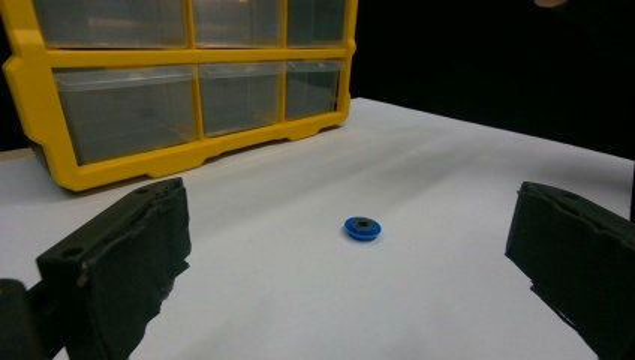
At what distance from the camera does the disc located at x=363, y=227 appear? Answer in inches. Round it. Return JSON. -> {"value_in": 10}
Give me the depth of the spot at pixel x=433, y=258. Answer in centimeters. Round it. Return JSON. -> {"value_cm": 24}
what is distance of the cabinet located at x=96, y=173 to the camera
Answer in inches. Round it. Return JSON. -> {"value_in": 11}
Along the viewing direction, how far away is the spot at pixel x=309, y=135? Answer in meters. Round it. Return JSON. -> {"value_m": 0.48}
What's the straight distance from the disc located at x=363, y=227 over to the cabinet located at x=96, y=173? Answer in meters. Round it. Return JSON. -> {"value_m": 0.23}
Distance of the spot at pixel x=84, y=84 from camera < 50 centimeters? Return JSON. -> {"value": true}
